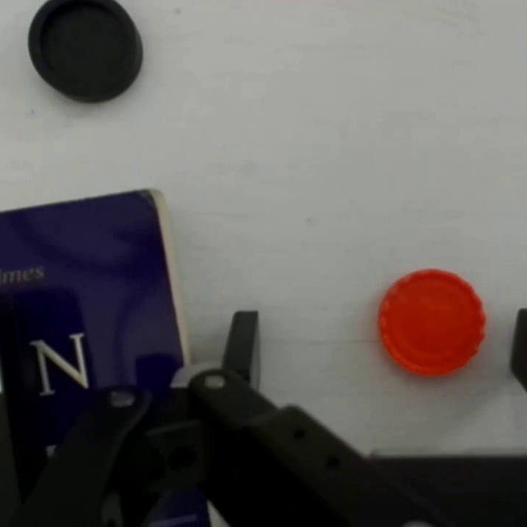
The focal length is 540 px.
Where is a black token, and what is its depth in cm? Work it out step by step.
Location: (85, 41)
Opposite edges: (29, 50), (141, 50)
Apparent size = 141 - 29 = 112 px
Actual size ~ 3.2 cm
Depth = focal length * actual size / apparent size = 540 * 3.2 / 112 = 15.4 cm
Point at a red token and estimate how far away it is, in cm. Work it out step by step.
Location: (432, 319)
Opposite edges: (432, 269), (432, 375)
Apparent size = 375 - 269 = 106 px
Actual size ~ 3.1 cm
Depth = focal length * actual size / apparent size = 540 * 3.1 / 106 = 15.8 cm
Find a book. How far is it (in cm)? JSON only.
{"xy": [72, 258], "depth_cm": 13.3}
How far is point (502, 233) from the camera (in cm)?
16.6
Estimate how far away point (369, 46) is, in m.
0.166
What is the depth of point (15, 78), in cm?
16.3
